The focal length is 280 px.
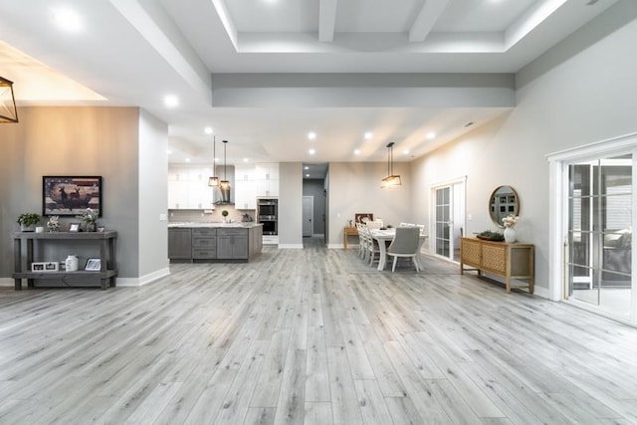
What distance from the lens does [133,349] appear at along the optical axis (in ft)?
7.64

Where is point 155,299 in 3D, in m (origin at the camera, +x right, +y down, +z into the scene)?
(-2.21, 1.18, 3.74)

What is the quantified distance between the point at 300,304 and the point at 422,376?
1.84 m

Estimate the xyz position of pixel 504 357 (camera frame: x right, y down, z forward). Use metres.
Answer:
(1.49, 1.17, 2.21)

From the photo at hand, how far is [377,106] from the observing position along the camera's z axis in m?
4.35

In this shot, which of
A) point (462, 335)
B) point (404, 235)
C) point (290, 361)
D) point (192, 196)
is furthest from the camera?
point (192, 196)

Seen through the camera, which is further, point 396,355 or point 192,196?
point 192,196

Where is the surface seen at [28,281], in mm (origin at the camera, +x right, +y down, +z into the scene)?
(-4550, 1077, 4320)

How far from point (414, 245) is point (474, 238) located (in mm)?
1069

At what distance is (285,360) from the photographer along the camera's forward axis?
7.06 feet

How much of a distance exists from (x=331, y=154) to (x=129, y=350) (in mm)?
6700

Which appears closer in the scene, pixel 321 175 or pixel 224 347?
pixel 224 347

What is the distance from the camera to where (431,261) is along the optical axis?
687 centimetres

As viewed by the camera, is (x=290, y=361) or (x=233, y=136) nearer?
(x=290, y=361)

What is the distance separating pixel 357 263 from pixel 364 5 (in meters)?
4.87

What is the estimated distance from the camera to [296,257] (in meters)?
7.35

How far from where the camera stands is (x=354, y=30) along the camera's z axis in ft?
12.2

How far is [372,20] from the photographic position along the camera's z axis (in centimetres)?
352

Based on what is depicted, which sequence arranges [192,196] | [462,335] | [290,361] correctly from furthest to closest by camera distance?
[192,196]
[462,335]
[290,361]

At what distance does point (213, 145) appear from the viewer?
24.4ft

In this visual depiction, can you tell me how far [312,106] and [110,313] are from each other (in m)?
3.84

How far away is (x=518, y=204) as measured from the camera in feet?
14.3

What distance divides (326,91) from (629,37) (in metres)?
3.39
